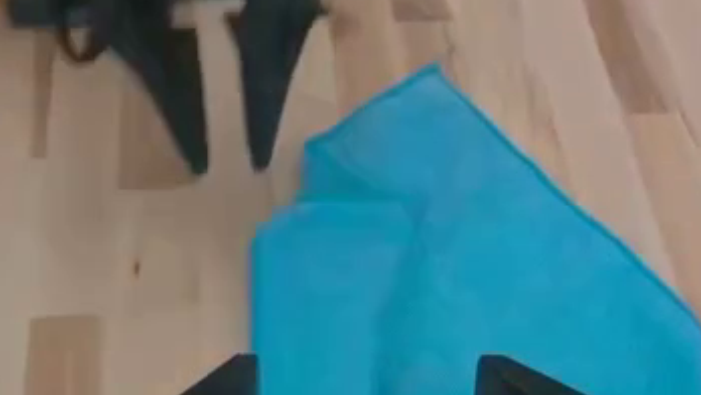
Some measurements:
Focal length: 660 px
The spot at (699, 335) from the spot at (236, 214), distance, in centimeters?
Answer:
Around 25.7cm
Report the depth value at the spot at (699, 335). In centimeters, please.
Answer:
Around 34.9cm
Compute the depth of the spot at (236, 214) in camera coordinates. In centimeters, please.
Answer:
Around 37.0cm
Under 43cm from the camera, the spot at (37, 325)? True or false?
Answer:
True
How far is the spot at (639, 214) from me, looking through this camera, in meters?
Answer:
Around 0.388m
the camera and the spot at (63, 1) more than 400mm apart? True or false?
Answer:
False
